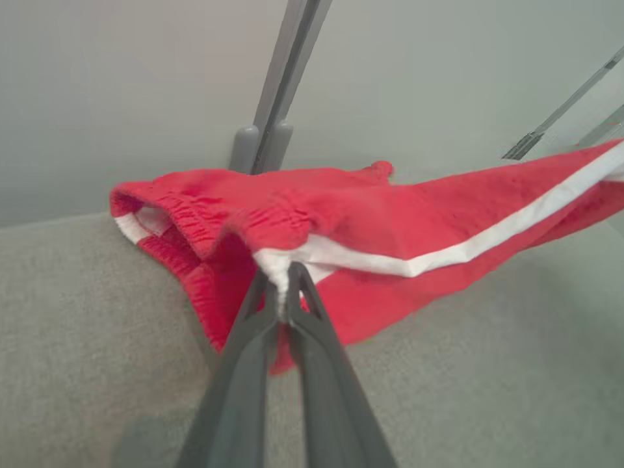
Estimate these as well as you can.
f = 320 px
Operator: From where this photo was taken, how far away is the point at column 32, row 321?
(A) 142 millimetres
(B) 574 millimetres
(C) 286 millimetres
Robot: A
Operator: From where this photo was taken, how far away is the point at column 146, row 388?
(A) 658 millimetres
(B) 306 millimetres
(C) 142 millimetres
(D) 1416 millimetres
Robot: C
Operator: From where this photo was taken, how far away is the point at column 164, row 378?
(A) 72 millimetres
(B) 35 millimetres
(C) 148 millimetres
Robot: C
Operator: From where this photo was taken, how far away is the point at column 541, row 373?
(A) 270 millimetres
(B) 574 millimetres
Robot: A
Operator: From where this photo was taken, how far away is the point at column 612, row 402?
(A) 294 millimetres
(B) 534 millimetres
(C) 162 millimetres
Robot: A
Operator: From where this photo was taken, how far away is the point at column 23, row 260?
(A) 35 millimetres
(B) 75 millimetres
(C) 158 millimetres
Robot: C
